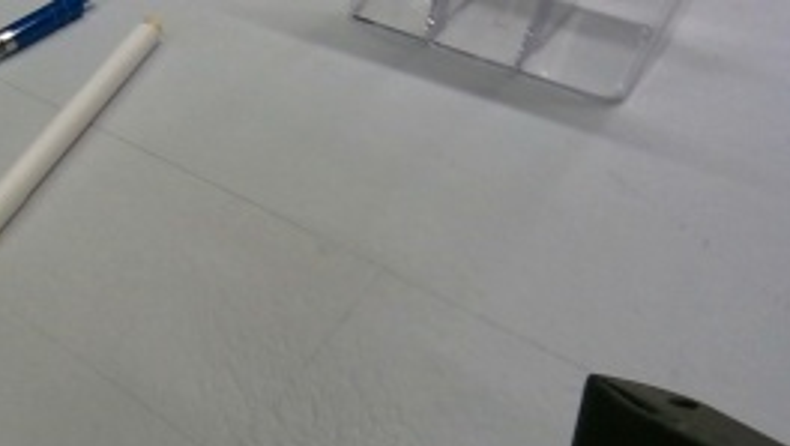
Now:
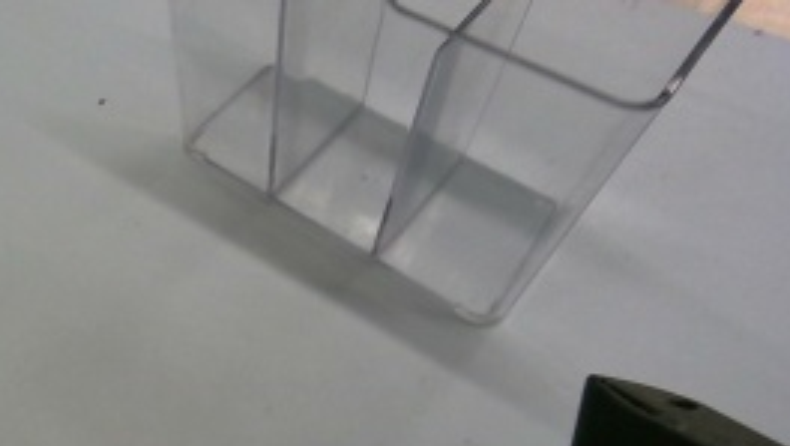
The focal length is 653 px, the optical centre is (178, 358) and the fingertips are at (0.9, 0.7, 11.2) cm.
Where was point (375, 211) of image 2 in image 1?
[515, 42]
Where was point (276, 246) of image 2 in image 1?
[439, 70]
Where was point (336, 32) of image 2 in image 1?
out of view
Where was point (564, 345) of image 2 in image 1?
[674, 113]
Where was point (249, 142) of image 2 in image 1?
[405, 7]
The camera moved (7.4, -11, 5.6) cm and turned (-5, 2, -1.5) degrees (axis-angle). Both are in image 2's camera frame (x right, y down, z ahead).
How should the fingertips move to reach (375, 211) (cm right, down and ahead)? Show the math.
Same point in image 1: (515, 42)
Lens distortion: small
Without the rotation = (515, 42) rotated by (5, -2, 1.5) degrees = (511, -16)
Disparity in y = -16 − 211 = -227 px
Pixels from centre = -16 − 358 = -374 px
Depth = (focal length × move down − pixels from centre × move ahead) ÷ disparity = (653 × (-11) − (-374) × 5.6) ÷ (-227) = (-7183 − (-2094.4)) ÷ (-227) = -5088.6 ÷ (-227) = 22.4 cm
Right of the camera = (x − centre x) × depth ÷ focal length = (375 − 178) × 22.4 ÷ 653 = 6.8 cm
Down from the camera = (y − centre y) × depth ÷ focal length = (211 − 358) × 22.4 ÷ 653 = -5.0 cm
From the fingertips = (right, down, depth) − fingertips = (6.8, -5.0, 22.4) − (0.9, 0.7, 11.2) = (5.9, -5.7, 11.2) cm
Between the fingers? no
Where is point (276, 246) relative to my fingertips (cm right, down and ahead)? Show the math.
Same point in image 1: (439, 70)
Lens distortion: small
Without the rotation = (439, 70) rotated by (5, -2, 1.5) degrees = (432, 11)
Disparity in y = 11 − 246 = -235 px
Pixels from centre = 11 − 358 = -347 px
Depth = (focal length × move down − pixels from centre × move ahead) ÷ disparity = (653 × (-11) − (-347) × 5.6) ÷ (-235) = (-7183 − (-1943.2)) ÷ (-235) = -5239.8 ÷ (-235) = 22.3 cm
Right of the camera = (x − centre x) × depth ÷ focal length = (276 − 178) × 22.3 ÷ 653 = 3.3 cm
Down from the camera = (y − centre y) × depth ÷ focal length = (246 − 358) × 22.3 ÷ 653 = -3.8 cm
From the fingertips = (right, down, depth) − fingertips = (3.3, -3.8, 22.3) − (0.9, 0.7, 11.2) = (2.4, -4.5, 11.1) cm
Between the fingers? no
